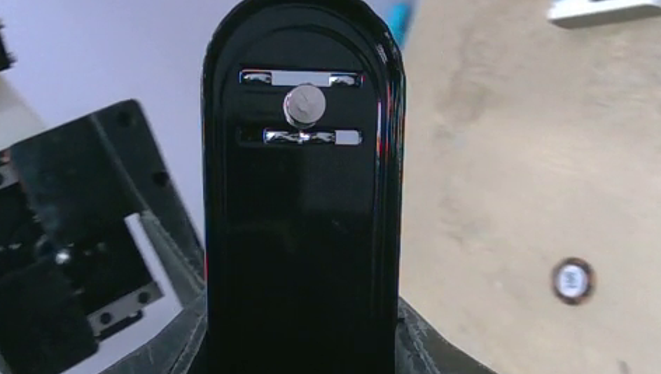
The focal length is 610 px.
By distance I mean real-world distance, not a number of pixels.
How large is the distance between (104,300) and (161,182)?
0.064m

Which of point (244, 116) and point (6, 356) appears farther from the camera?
point (6, 356)

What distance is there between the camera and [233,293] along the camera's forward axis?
109 mm

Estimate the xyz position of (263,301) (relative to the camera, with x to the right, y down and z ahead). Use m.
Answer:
(-0.012, 0.021, 0.110)

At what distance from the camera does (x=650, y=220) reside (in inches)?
18.26

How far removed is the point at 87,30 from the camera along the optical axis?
2.262ft

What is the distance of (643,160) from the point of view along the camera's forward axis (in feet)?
1.574

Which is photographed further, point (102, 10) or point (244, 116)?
point (102, 10)

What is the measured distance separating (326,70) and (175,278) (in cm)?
16.4

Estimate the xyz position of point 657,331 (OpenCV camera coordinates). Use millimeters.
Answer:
(238, 105, 443)

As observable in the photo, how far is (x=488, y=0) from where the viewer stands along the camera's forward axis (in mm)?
671

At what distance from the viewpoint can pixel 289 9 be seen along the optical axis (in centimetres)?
11.0

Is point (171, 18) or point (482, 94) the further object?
point (171, 18)

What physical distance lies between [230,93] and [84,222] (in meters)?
0.190

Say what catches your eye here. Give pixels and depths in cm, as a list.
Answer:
- stapler (304, 275): 11.1 cm

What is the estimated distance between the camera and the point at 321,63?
0.361 feet

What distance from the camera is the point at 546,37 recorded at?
0.589m

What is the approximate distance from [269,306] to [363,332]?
1.8 centimetres
